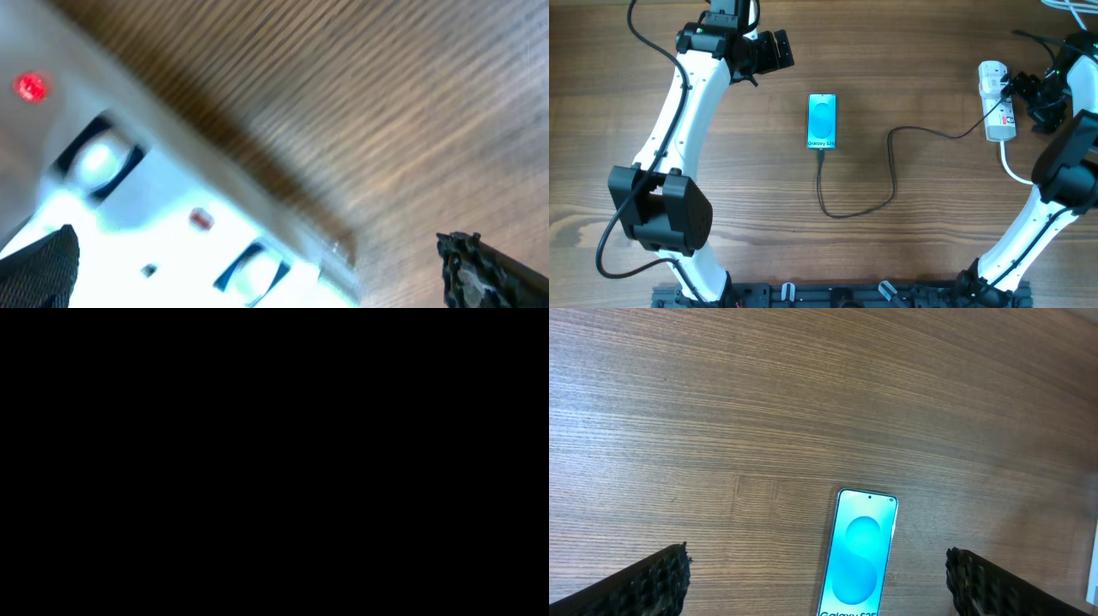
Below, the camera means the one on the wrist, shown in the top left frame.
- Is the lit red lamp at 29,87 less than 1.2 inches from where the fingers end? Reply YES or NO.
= NO
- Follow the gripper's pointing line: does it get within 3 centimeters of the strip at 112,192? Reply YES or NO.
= NO
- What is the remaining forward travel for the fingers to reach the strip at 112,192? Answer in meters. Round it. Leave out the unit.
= 0.01
